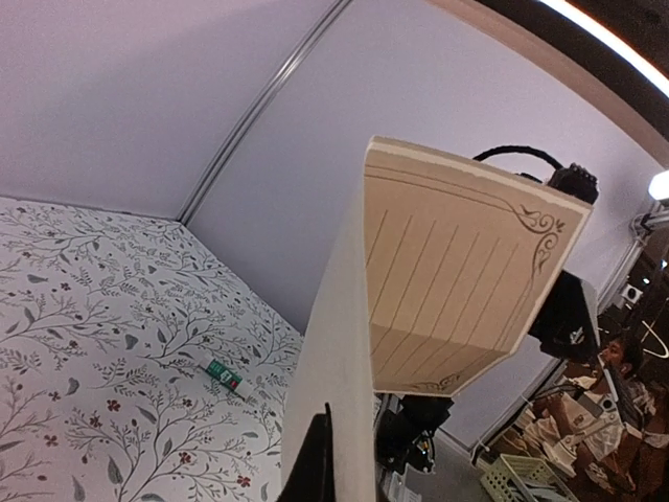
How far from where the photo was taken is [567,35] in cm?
176.4

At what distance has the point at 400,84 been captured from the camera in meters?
0.844

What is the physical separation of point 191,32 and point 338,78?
41.9cm

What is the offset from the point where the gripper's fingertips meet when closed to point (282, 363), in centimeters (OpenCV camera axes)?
(-9.2, 17.1, 55.4)

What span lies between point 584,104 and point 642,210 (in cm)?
31.2

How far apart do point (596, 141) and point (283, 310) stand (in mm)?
919

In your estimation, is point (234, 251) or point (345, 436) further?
point (234, 251)

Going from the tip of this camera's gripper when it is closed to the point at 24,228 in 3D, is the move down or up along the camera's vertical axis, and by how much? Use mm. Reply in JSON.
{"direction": "up", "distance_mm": 79}

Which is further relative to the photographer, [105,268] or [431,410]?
[431,410]

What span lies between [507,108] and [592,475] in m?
3.403

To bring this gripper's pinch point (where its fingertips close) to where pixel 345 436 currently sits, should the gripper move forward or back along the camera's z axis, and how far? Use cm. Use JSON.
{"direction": "back", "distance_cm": 2.1}

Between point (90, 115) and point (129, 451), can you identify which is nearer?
point (129, 451)

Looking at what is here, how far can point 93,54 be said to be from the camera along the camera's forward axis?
0.455m

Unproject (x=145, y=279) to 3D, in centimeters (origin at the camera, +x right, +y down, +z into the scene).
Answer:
(-32.9, 6.0, 57.4)

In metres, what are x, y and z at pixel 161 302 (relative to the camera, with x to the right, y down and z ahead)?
(-0.286, 0.095, 0.550)

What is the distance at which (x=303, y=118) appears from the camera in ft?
2.983

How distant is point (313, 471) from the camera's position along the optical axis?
0.064m

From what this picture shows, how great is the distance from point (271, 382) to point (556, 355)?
1.507ft

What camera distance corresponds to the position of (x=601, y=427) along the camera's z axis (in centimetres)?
101.4

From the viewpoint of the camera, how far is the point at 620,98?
177.5cm

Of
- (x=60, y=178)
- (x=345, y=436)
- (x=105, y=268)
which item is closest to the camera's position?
(x=345, y=436)

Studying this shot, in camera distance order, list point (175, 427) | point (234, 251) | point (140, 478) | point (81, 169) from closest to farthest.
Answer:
point (140, 478) → point (175, 427) → point (81, 169) → point (234, 251)

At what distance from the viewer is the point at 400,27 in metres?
0.847

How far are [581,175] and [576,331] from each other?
11.9 cm

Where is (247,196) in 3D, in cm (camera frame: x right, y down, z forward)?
(-22.7, -13.5, 94.2)

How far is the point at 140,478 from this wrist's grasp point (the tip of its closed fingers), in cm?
29.8

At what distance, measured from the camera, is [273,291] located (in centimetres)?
90.8
